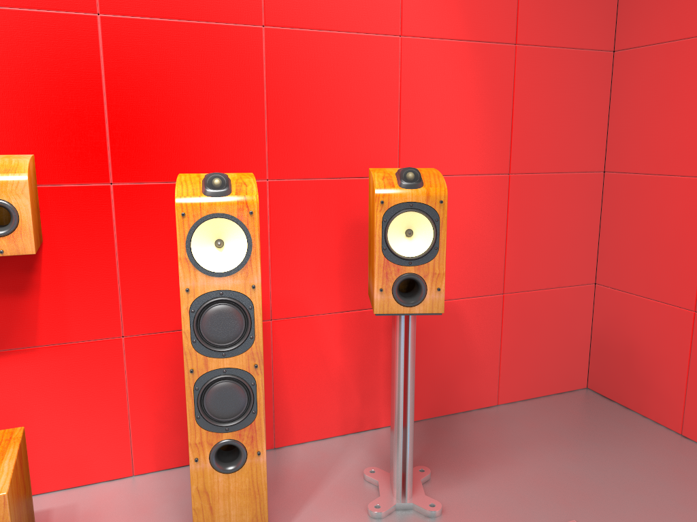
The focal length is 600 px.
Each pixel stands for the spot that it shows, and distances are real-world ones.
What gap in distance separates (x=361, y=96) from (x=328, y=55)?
0.60 ft

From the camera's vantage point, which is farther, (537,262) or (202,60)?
(537,262)

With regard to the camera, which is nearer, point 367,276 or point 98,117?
point 98,117

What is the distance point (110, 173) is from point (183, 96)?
1.10 ft

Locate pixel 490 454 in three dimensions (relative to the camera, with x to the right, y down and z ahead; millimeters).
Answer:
(522, 712, 2220)

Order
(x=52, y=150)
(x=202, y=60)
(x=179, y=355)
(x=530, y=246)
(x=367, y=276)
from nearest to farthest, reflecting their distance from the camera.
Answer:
1. (x=52, y=150)
2. (x=202, y=60)
3. (x=179, y=355)
4. (x=367, y=276)
5. (x=530, y=246)

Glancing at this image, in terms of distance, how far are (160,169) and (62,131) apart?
11.7 inches

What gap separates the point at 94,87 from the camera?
5.96ft

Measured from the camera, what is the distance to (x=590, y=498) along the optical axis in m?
1.94

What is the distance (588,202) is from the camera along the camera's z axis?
2.62 meters

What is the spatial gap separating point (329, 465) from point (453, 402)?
656 millimetres

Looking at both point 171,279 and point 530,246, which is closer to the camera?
point 171,279

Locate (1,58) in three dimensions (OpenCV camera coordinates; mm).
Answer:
(-984, -576, 1712)

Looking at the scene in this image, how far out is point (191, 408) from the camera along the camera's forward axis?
1.58 metres

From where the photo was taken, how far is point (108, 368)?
6.49ft

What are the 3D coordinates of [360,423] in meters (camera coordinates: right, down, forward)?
(0.05, 0.64, 2.38)

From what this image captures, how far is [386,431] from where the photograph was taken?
239 cm

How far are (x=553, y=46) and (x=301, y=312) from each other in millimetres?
1458

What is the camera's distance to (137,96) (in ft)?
6.12

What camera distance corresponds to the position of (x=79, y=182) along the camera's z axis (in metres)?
1.85

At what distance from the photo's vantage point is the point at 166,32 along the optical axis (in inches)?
73.3

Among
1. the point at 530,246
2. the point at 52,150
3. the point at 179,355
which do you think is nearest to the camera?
the point at 52,150

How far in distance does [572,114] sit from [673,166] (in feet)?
1.46
